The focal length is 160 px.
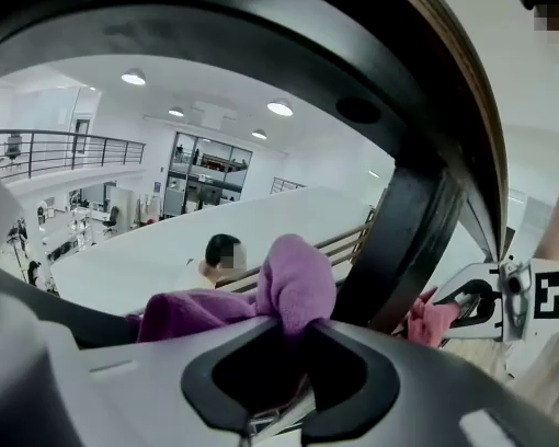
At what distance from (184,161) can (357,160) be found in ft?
22.47

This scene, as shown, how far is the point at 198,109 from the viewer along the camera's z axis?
454.7 cm

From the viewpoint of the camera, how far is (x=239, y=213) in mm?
1551

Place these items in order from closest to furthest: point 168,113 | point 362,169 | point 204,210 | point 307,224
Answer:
point 204,210 < point 307,224 < point 362,169 < point 168,113

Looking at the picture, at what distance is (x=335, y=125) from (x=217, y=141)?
17.323 feet

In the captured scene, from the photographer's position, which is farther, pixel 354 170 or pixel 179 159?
pixel 179 159

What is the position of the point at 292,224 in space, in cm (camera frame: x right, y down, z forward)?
(13.0, 0.4, 170.1)

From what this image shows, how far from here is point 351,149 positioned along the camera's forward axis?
115.25 inches

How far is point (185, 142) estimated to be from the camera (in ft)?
20.70

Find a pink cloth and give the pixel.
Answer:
[432, 318]

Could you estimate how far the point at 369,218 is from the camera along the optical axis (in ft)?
6.37

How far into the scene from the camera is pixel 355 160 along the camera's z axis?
2.78 meters

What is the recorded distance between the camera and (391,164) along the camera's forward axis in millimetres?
3119

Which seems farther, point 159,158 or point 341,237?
point 159,158

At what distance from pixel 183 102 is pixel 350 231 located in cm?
715.5

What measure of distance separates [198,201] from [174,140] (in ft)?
9.13

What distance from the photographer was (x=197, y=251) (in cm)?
154.3

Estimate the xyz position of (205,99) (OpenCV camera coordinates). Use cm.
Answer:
(-271.3, -446.4, 499.7)
